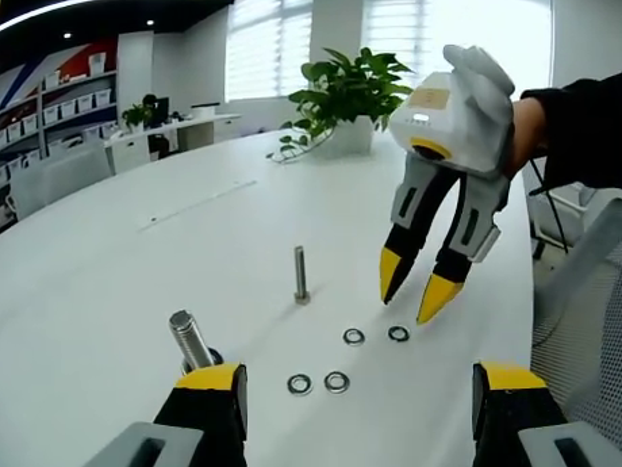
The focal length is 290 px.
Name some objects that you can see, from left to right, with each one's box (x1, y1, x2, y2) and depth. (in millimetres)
1. green potted plant: [122, 104, 151, 133]; 2196 mm
2. large silver bolt: [169, 310, 215, 370]; 158 mm
3. green potted plant: [268, 47, 412, 161]; 831 mm
4. small metal washer: [287, 374, 312, 397]; 200 mm
5. large silver bolt: [295, 246, 310, 305]; 284 mm
6. small metal washer: [325, 371, 350, 394]; 205 mm
7. small metal washer: [342, 328, 365, 347]; 248 mm
8. small metal washer: [388, 325, 410, 342]; 254 mm

